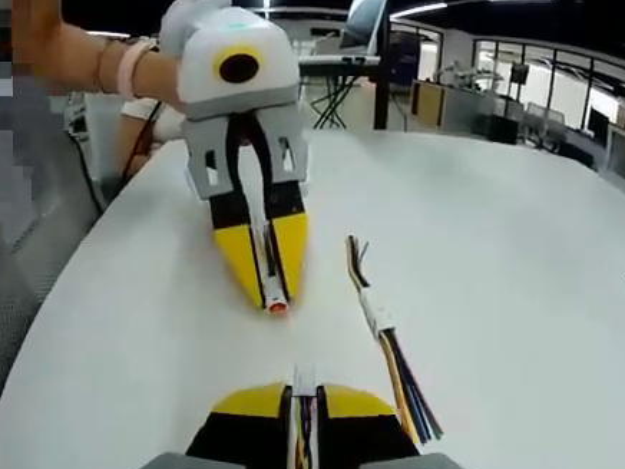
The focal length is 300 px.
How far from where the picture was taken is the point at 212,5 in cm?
14.0

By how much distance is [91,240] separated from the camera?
0.235 meters

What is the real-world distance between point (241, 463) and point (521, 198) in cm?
44.6

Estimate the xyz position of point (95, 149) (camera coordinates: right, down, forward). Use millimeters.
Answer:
(-666, -275, 734)

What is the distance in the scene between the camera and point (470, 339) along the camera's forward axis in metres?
0.160

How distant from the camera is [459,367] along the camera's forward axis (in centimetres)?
14.3

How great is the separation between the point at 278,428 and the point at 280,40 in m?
0.179

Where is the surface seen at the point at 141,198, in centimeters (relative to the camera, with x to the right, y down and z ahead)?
(-19.6, -4.4, 30.7)

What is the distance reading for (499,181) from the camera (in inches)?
15.75

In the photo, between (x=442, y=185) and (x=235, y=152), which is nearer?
(x=235, y=152)

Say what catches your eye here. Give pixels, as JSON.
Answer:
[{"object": "loose cable", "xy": [386, 342]}, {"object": "white connector", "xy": [303, 379]}]

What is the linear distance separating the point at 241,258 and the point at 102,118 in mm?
875

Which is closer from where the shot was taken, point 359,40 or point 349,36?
point 359,40

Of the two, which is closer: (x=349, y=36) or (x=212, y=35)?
(x=212, y=35)

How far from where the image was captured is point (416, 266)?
0.221m

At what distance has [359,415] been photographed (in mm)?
85

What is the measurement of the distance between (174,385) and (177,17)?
20.9 centimetres

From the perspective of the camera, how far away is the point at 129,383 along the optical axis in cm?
12.5
